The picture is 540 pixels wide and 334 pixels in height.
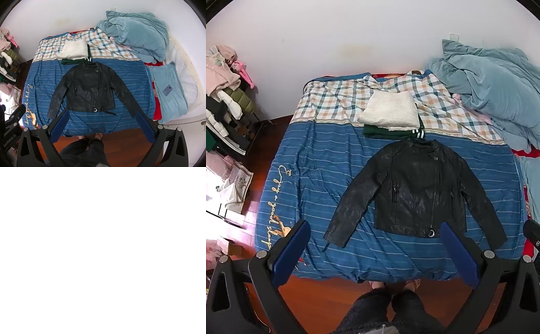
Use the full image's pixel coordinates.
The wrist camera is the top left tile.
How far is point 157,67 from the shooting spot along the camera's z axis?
787mm

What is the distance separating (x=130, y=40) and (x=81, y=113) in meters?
0.84

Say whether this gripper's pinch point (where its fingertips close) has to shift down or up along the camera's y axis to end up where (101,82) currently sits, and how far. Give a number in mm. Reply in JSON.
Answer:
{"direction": "up", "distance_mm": 83}

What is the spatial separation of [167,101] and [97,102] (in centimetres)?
71.1

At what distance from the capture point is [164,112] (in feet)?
1.92

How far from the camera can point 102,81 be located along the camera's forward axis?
2.356ft

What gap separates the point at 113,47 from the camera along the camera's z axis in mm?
860

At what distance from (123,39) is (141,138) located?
1410 millimetres

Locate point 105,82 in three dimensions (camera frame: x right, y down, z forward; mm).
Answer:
(24, -44, 714)

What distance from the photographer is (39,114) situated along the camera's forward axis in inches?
20.99

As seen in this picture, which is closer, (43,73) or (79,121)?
(79,121)

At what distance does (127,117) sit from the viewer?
0.61 meters

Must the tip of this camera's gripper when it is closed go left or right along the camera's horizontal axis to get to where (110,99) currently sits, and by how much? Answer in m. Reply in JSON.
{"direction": "right", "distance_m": 0.066}

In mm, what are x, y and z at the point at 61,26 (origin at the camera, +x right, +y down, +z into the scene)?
(-668, -994, 868)

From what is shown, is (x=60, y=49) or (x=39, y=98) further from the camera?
(x=60, y=49)

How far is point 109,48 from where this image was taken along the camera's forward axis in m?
0.85

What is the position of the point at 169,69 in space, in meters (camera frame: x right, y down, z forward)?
(0.820, -0.218, 0.699)

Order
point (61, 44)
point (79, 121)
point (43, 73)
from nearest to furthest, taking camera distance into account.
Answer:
point (79, 121), point (43, 73), point (61, 44)

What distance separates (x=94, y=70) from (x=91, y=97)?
279mm

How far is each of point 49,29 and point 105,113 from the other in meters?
1.51

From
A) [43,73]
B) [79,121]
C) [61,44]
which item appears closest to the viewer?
[79,121]

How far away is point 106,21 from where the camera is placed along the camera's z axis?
2.832 ft

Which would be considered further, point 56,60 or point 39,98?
point 56,60

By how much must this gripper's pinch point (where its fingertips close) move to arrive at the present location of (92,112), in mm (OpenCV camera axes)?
(-78, 166, 472)

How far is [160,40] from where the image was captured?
0.58 meters

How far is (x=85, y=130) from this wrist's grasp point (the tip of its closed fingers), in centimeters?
53.0

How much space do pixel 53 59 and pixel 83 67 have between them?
440 millimetres
